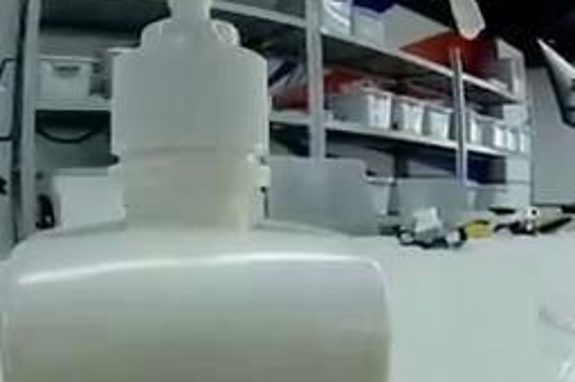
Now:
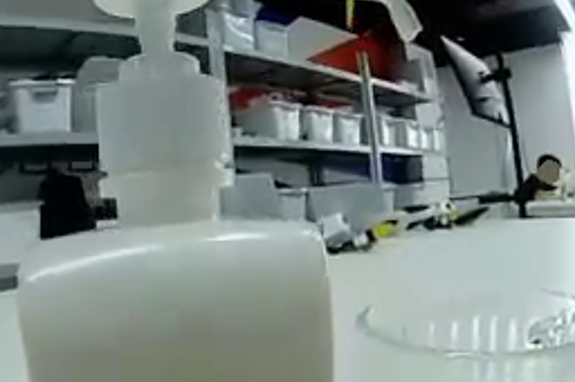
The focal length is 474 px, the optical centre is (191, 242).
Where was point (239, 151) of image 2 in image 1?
[330, 135]
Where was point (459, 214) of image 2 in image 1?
[544, 222]
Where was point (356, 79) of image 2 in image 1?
[447, 73]
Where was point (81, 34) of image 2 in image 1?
hidden
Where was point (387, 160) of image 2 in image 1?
[472, 158]
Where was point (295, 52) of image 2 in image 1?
[389, 40]
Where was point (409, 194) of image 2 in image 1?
[491, 195]
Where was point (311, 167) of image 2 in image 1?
[397, 157]
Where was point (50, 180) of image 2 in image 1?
hidden
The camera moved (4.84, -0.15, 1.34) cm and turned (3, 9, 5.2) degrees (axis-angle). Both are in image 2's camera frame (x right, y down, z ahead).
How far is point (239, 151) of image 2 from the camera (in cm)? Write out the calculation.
In image 1: (330, 135)
Lens distortion: too large to triangulate
Estimated depth ≈ 295.9 cm
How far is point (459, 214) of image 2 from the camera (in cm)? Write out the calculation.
In image 1: (544, 222)
Lens distortion: too large to triangulate
Estimated depth ≈ 142.7 cm
